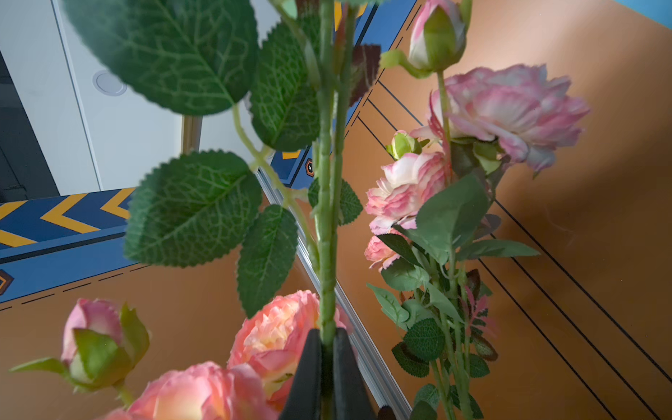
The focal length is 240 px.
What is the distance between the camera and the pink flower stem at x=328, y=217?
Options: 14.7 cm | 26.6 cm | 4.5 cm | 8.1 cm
8.1 cm
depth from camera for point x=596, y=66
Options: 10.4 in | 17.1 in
10.4 in
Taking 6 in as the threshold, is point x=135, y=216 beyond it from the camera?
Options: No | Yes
No
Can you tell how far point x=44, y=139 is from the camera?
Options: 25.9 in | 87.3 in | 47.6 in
47.6 in
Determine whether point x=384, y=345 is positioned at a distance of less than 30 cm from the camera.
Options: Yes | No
No
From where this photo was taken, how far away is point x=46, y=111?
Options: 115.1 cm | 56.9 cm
115.1 cm
